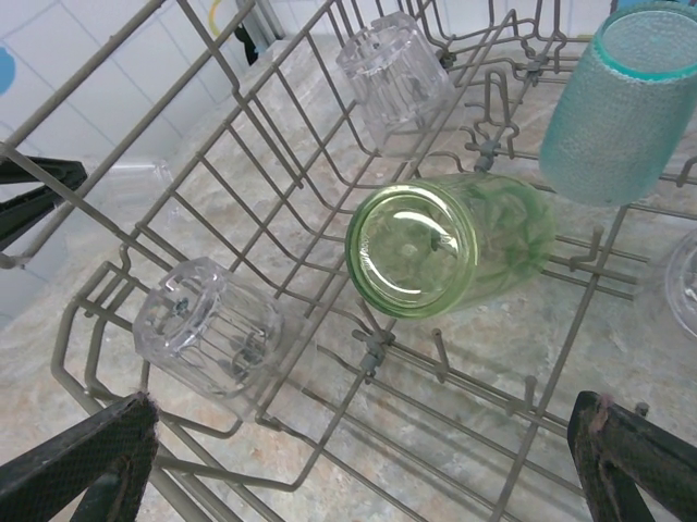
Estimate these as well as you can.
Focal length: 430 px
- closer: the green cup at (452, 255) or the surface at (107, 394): The green cup at (452, 255)
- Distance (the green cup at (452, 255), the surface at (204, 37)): 7 in
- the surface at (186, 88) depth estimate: 26 in
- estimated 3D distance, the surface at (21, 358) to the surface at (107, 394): 15 in
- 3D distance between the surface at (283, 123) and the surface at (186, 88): 9 in
